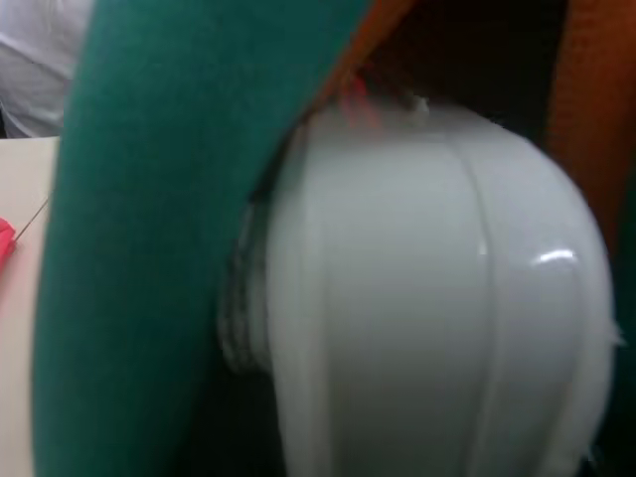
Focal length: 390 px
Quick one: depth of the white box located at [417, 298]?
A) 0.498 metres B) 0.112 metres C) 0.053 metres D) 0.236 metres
C) 0.053 metres
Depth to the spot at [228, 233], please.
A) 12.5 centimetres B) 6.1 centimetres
B) 6.1 centimetres
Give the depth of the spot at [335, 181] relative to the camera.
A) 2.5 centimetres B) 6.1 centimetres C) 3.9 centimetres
B) 6.1 centimetres
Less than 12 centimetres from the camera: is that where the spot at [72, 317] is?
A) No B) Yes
B) Yes
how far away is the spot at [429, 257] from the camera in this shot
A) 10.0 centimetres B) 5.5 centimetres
B) 5.5 centimetres
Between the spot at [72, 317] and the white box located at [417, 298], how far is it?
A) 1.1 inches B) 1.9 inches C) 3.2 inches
B) 1.9 inches
